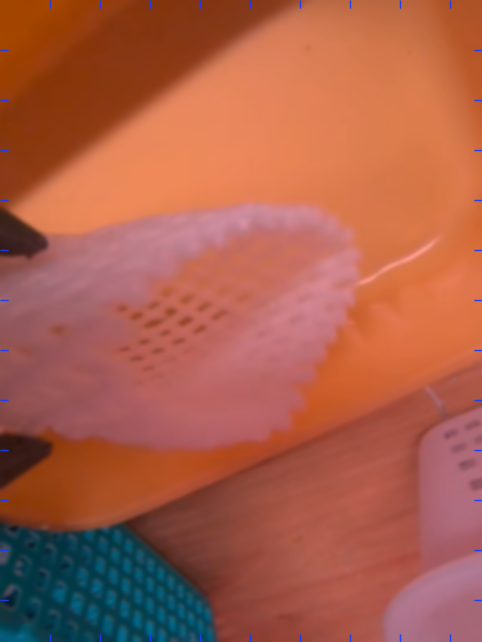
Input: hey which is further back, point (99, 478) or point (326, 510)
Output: Point (326, 510)
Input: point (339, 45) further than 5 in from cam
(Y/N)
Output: Y
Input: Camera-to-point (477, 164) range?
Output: ~6.4 in
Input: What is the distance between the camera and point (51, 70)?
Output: ~6.2 in
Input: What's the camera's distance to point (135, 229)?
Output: ~4.2 in
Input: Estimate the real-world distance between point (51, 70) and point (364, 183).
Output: ~4.5 in
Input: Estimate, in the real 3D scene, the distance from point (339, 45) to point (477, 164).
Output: ~2.6 in
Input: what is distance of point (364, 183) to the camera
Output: ~6.7 in
